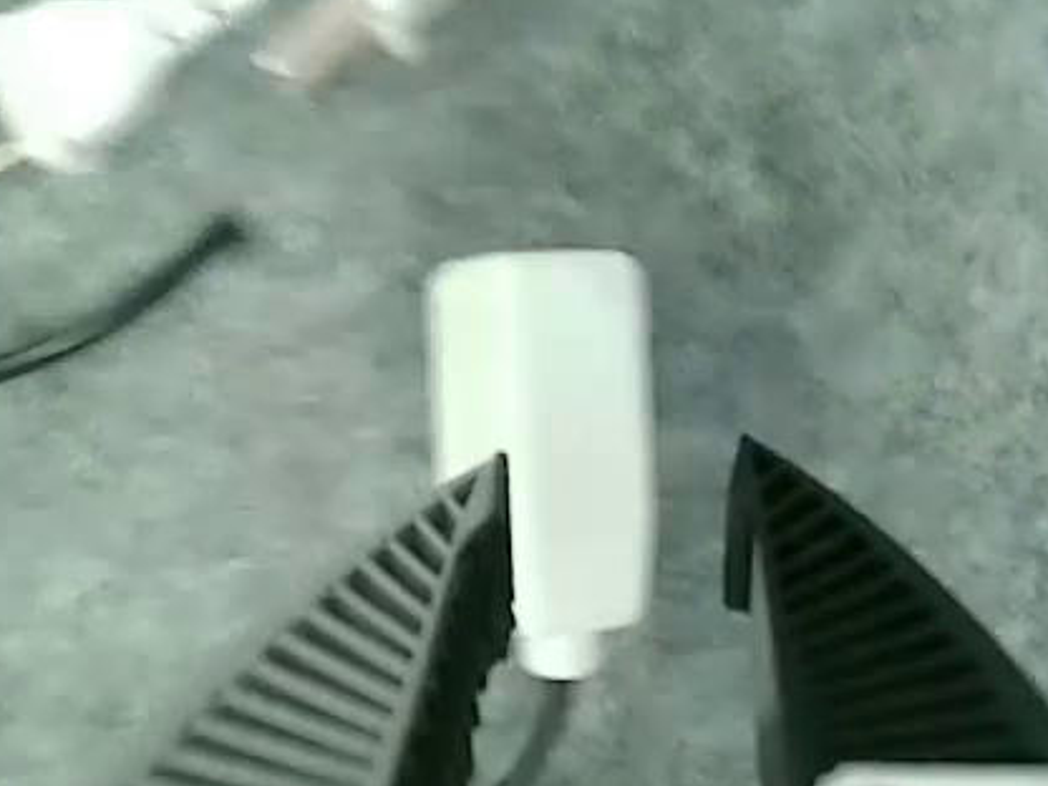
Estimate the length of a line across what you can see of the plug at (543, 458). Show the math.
Real size ≈ 5.7 cm
Edge pixels: (535, 254), (553, 679)
Size in the image = √((553 - 535)² + (679 - 254)²) = 425 px
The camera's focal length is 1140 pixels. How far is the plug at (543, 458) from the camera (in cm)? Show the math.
Depth = focal length · real size / size in the image = 1140 · 5.7 / 425 = 15.3 cm
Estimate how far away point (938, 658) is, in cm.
9.0
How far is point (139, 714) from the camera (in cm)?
16.1
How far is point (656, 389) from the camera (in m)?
0.162
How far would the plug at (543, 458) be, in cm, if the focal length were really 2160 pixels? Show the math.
Depth = focal length · real size / size in the image = 2160 · 5.7 / 425 = 29.0 cm
